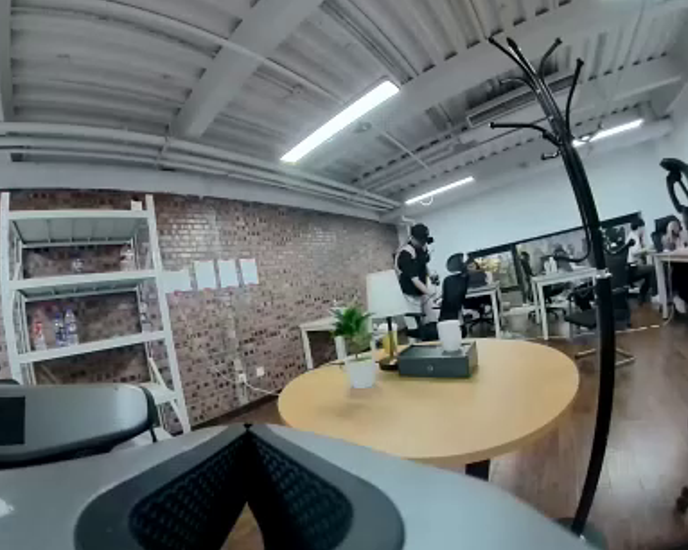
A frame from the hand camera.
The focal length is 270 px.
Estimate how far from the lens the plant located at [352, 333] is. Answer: About 940 millimeters.
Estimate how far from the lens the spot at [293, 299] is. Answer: About 3485 millimeters.
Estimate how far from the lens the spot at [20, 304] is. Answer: About 1067 millimeters.
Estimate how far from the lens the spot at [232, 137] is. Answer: About 2755 millimeters.
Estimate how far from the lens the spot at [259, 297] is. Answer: About 3038 millimeters.
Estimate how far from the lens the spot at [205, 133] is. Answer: About 2521 millimeters.
